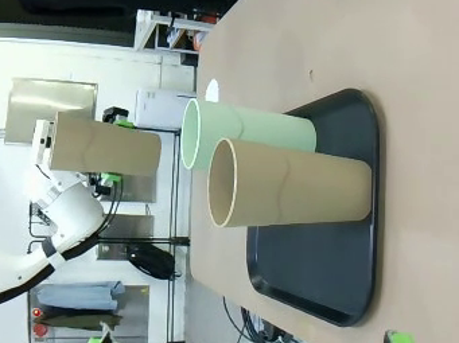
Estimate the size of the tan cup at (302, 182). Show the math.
Real size ~ 16.7 cm
Opposite edges: (209, 182), (372, 182)
Size in the image = 372 - 209 = 163 px
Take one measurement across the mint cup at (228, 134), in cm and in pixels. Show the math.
Real size ~ 17.0 cm
Opposite edges: (182, 134), (315, 134)
Size in the image = 315 - 182 = 133 px
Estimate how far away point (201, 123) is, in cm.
54.2
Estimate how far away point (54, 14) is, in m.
2.380
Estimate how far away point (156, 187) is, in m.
4.282
